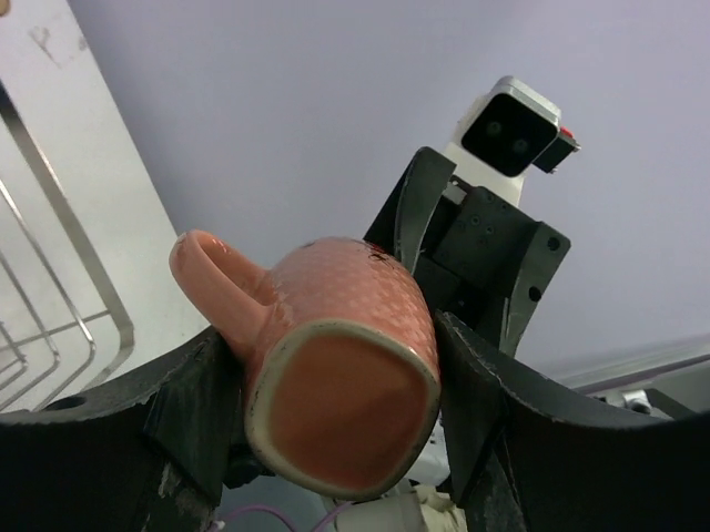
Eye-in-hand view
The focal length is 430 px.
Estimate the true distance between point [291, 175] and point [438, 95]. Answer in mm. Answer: 257mm
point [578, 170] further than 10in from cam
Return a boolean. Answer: true
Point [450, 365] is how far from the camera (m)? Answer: 0.115m
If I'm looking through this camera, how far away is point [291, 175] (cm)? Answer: 68.8cm
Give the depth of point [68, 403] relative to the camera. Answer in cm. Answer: 7.6cm
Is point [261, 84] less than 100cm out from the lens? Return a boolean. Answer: true
